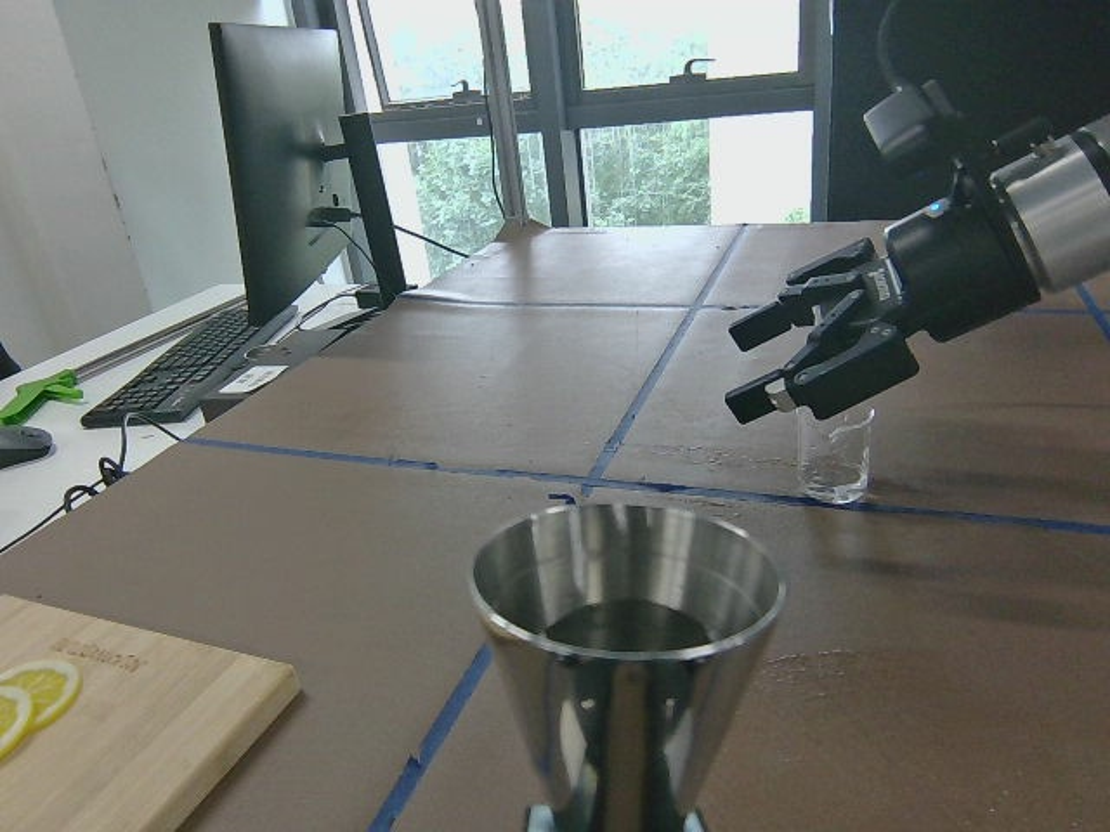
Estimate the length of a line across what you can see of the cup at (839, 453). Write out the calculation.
Actual size: about 4.5 cm
Edges: (798, 455), (869, 453)
Size in pixels = sqrt((869 - 798)^2 + (455 - 453)^2) = 71 px
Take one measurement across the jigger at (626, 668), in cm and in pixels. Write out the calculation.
Actual size: about 5.5 cm
Edges: (498, 668), (753, 668)
Size in pixels = 753 - 498 = 255 px
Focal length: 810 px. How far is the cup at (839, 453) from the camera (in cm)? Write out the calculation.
Depth = focal length * actual size / size in pixels = 810 * 4.5 / 71 = 51.3 cm
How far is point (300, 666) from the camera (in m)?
0.453
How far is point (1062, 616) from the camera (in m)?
0.426
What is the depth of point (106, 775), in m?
0.372
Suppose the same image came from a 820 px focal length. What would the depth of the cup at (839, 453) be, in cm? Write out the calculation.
Depth = focal length * actual size / size in pixels = 820 * 4.5 / 71 = 52.0 cm
